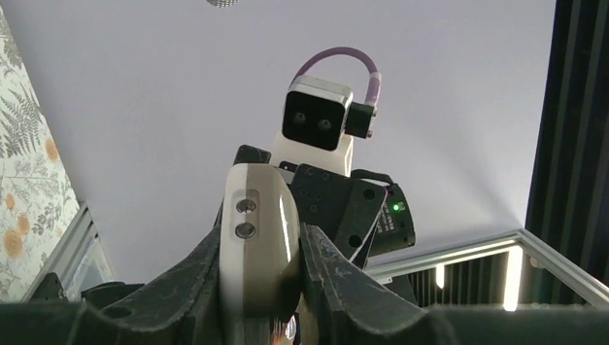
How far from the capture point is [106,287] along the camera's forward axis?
0.50 metres

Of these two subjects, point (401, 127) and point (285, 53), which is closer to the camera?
point (285, 53)

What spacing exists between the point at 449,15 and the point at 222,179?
517 mm

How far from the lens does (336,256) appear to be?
111 mm

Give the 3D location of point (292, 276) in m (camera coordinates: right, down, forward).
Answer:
(-0.003, 0.028, 0.110)

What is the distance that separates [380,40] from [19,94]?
606 mm

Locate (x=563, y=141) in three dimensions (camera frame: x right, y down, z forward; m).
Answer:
(1.471, -0.175, 2.468)

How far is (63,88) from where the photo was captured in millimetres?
692

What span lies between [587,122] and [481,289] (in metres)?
2.00

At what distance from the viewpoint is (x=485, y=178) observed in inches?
36.60

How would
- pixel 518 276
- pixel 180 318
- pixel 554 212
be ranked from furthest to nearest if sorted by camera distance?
pixel 518 276, pixel 554 212, pixel 180 318

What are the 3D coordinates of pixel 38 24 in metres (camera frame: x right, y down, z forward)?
(-0.433, -0.240, 0.650)

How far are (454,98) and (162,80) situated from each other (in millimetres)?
555

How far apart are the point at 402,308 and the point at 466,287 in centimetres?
443.1

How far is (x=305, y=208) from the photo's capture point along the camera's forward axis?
0.879 ft

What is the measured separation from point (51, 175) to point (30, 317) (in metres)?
0.75

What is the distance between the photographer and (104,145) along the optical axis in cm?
74.2

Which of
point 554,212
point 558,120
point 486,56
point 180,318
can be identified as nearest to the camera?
point 180,318

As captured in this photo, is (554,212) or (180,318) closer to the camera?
(180,318)

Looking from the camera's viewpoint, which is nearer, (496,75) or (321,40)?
(321,40)

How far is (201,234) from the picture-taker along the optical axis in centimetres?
85.1

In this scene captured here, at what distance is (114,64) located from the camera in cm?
69.7

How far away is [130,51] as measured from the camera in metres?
0.69
